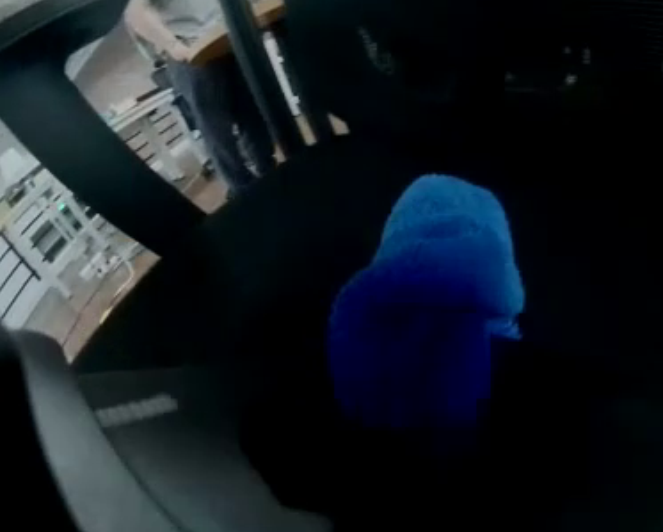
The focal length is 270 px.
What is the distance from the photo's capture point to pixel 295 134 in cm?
44.0

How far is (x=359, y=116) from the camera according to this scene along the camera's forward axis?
0.763 feet

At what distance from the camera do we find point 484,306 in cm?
7.0

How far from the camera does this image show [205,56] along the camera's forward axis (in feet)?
1.996

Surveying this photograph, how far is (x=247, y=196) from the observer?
9.61 inches

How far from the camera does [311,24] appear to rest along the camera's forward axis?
0.177 metres

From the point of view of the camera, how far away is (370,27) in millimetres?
150

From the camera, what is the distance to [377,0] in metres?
0.129

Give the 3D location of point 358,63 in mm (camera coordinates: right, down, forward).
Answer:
(12, -166, 184)

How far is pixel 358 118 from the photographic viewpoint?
0.773 feet

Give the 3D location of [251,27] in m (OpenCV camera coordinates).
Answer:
(-0.148, -0.334, 0.315)
